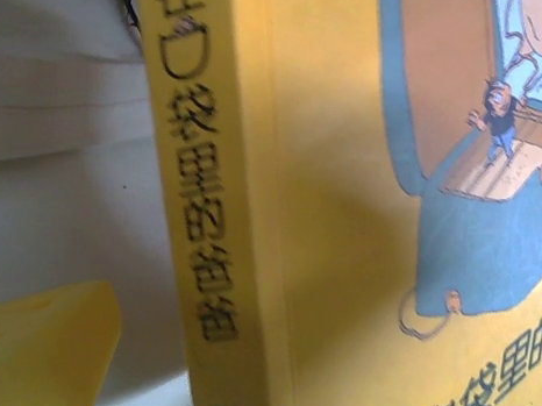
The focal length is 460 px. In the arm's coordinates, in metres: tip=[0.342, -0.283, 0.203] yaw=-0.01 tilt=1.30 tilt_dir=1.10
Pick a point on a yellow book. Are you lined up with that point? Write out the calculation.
Yellow book: at (392, 45)
Spot straight below the gripper: (342, 303)
Error right in the image ≈ -0.026 m (measured parallel to the ground, though from here the point appears right of the landing spot)
Error up in the image ≈ 0.036 m
Image right, in the arm's axes = (cos(yaw), sin(yaw)) = (cos(-0.01), sin(-0.01)) = (1.000, -0.010)
Image up, in the arm's axes = (-sin(yaw), cos(yaw)) = (0.010, 1.000)
Move = error right × image right + error up × image up = -0.026 × (1.000, -0.010) + 0.036 × (0.010, 1.000) = (-0.026, 0.036) m
New position = tip + move = (0.342, -0.283) + (-0.026, 0.036) = (0.316, -0.247) m
Length of the move = √((-0.026)² + 0.036²) = 0.044 m
Lined up (within 0.02 m)? 0.044 ≥ 0.02, so no
